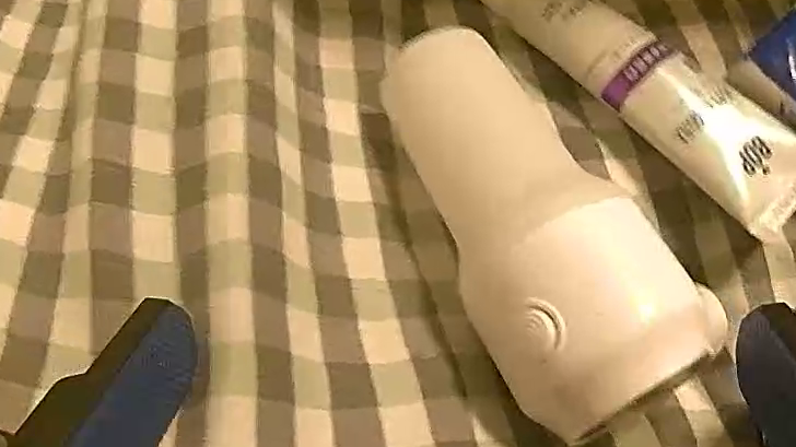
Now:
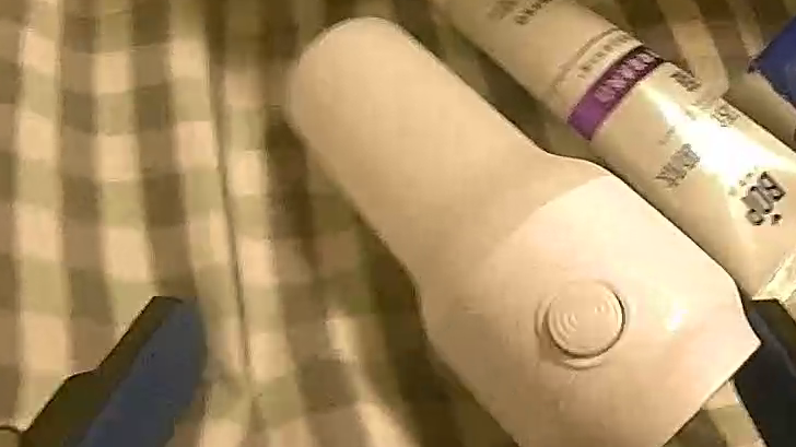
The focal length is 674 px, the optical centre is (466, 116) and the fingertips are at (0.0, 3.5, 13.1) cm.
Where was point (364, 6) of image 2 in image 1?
[431, 8]
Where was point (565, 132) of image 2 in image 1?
[598, 106]
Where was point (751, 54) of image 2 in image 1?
[745, 48]
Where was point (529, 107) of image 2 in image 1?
[569, 89]
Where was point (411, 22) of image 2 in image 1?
[472, 22]
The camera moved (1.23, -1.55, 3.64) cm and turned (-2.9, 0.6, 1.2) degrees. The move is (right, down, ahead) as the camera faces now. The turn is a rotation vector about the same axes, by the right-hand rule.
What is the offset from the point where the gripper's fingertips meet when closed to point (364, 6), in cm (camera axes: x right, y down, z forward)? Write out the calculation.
In image 1: (431, 8)
Lens distortion: small
With the camera's turn undone = (431, 8) rotated by (2.9, -0.6, -1.2) degrees = (421, -27)
Disparity in x = 421 - 364 = 57 px
Pixels from centre = 421 - 466 = -45 px
Depth = (focal length · move right - pixels from centre · move ahead) / disparity = (674 · 1.23 - (-45) · 3.64) / 57 = (829.02 - (-163.8)) / 57 = 992.82 / 57 = 17.4 cm
Right of the camera = (x - centre x) · depth / focal length = (364 - 466) · 17.4 / 674 = -2.6 cm
Down from the camera = (y - centre y) · depth / focal length = (6 - 116) · 17.4 / 674 = -2.8 cm
Offset = (right, down, depth) - fingertips = (-2.6, -2.8, 17.4) - (0.0, 3.5, 13.1) = (-2.6, -6.3, 4.3) cm
If I closed now, would that point be between the fingertips? no
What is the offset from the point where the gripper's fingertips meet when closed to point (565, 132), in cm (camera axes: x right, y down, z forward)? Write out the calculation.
In image 1: (598, 106)
Lens distortion: small
With the camera's turn undone = (598, 106) rotated by (2.9, -0.6, -1.2) degrees = (590, 69)
Disparity in y = 69 - 132 = -63 px
Pixels from centre = 69 - 116 = -47 px
Depth = (focal length · move down - pixels from centre · move ahead) / disparity = (674 · (-1.55) - (-47) · 3.64) / (-63) = (-1044.7 - (-171.08)) / (-63) = -873.62 / (-63) = 13.9 cm
Right of the camera = (x - centre x) · depth / focal length = (565 - 466) · 13.9 / 674 = 2.0 cm
Down from the camera = (y - centre y) · depth / focal length = (132 - 116) · 13.9 / 674 = 0.3 cm
Offset = (right, down, depth) - fingertips = (2.0, 0.3, 13.9) - (0.0, 3.5, 13.1) = (2.0, -3.2, 0.8) cm
If I closed now, would that point be between the fingertips? no
